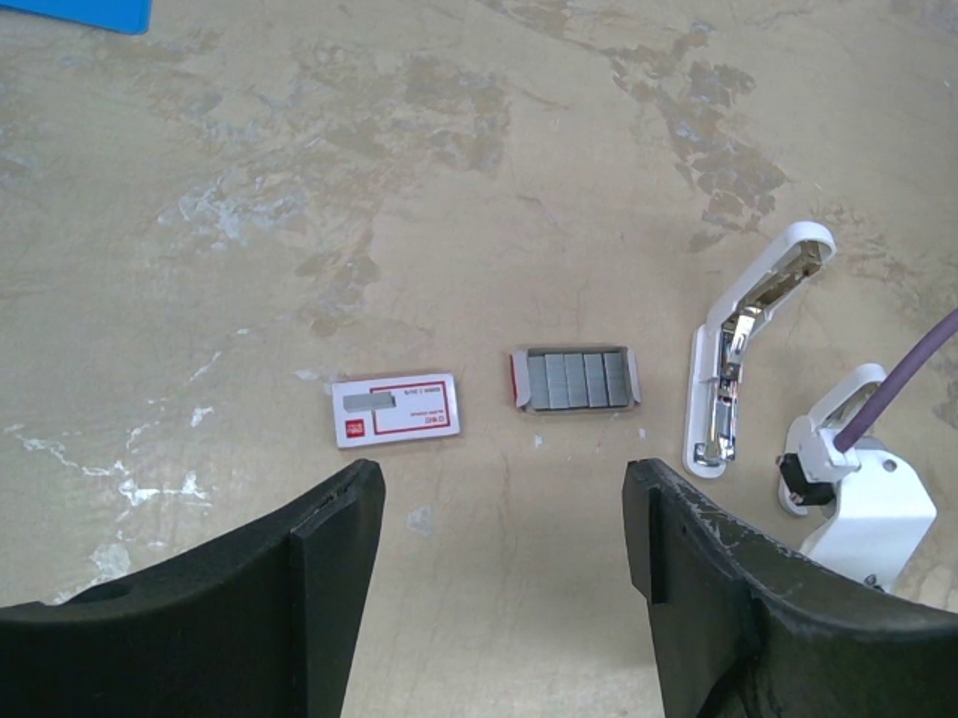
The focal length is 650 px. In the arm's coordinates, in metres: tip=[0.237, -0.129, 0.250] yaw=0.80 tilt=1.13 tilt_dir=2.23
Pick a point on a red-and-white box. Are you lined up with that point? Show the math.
Red-and-white box: at (397, 407)
Spot straight below the gripper: (412, 518)
Error right in the image ≈ -0.014 m
Error up in the image ≈ 0.060 m
Image right, in the arm's axes = (cos(yaw), sin(yaw)) = (cos(0.80), sin(0.80)) = (0.697, 0.717)
Image up, in the arm's axes = (-sin(yaw), cos(yaw)) = (-0.717, 0.697)
Move = error right · image right + error up · image up = -0.014 · (0.697, 0.717) + 0.060 · (-0.717, 0.697) = (-0.053, 0.032) m
New position = tip + move = (0.237, -0.129) + (-0.053, 0.032) = (0.184, -0.097) m
Length of the move = √((-0.053)² + 0.032²) = 0.062 m
Lined up (within 0.02 m)? 0.062 ≥ 0.02, so no
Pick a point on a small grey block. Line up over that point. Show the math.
Small grey block: at (595, 374)
Spot straight below the gripper: (412, 518)
Error right in the image ≈ 0.110 m
Error up in the image ≈ 0.091 m
Image right, in the arm's axes = (cos(yaw), sin(yaw)) = (cos(0.80), sin(0.80)) = (0.697, 0.717)
Image up, in the arm's axes = (-sin(yaw), cos(yaw)) = (-0.717, 0.697)
Move = error right · image right + error up · image up = 0.110 · (0.697, 0.717) + 0.091 · (-0.717, 0.697) = (0.011, 0.142) m
New position = tip + move = (0.237, -0.129) + (0.011, 0.142) = (0.248, 0.013) m
Length of the move = √(0.011² + 0.142²) = 0.142 m
Lined up already (within 0.02 m)? 0.142 ≥ 0.02, so no
